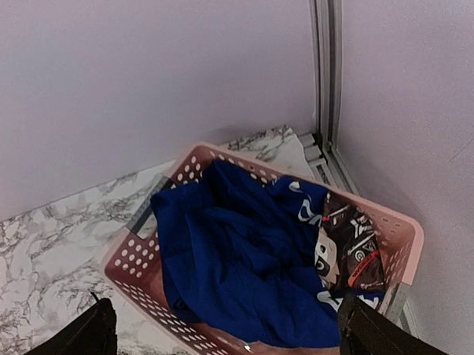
Direction to move the gripper sideways, away from the clothing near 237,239: left.
Since the clothing won't move, the pink basket near 130,264 must go to the right in the image to meet it.
